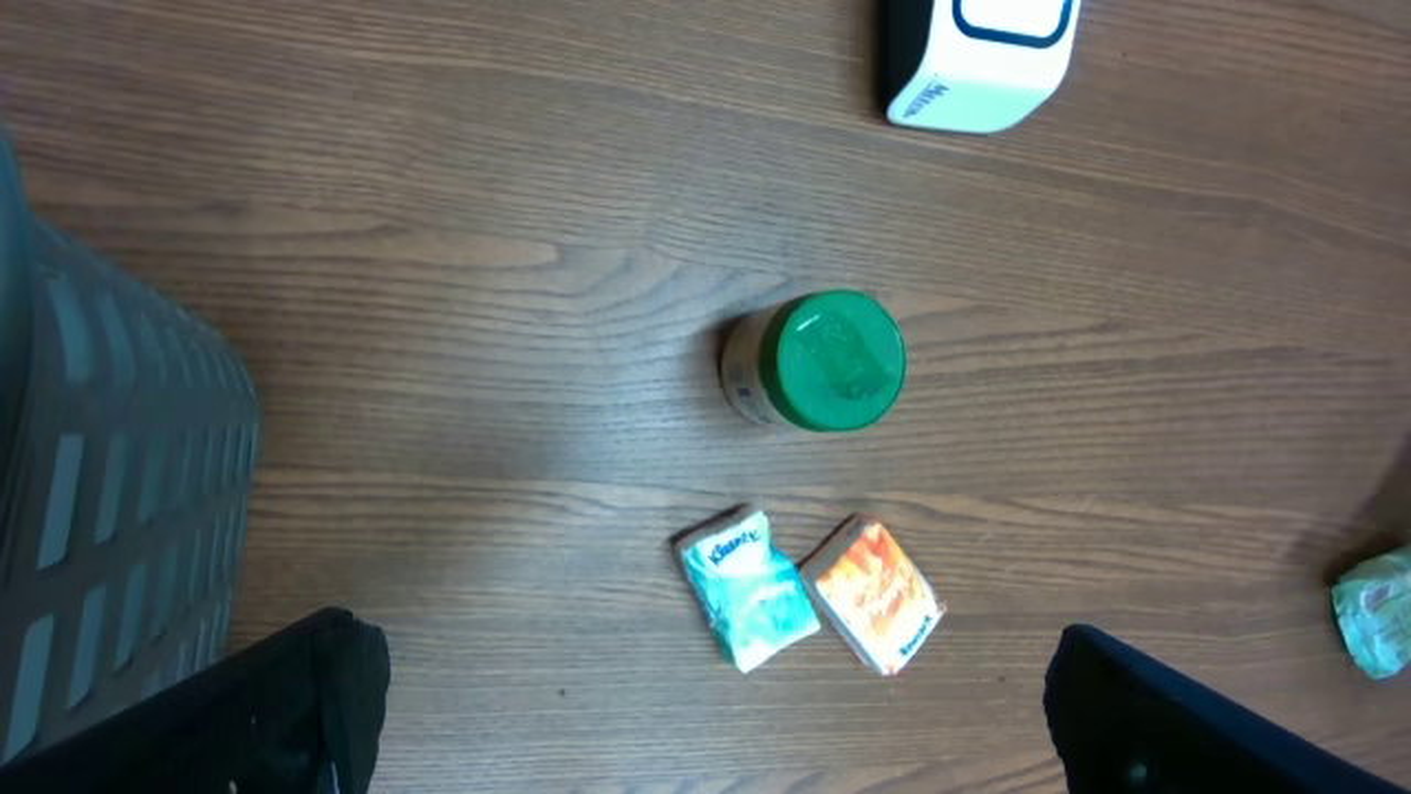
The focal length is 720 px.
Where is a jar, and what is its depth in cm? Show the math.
Pixel: (816, 351)
Endpoints: (813, 294), (813, 431)
Apparent size = 431 - 294 = 137 px
Actual size ~ 6.1 cm
Distance = focal length * actual size / apparent size = 720 * 6.1 / 137 = 32.1 cm
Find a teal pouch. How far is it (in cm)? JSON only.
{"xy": [1374, 587], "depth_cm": 50.4}
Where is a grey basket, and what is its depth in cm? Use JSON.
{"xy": [128, 404], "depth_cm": 17.2}
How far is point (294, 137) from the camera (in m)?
0.342
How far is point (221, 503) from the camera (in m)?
0.270
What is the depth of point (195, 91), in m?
0.331
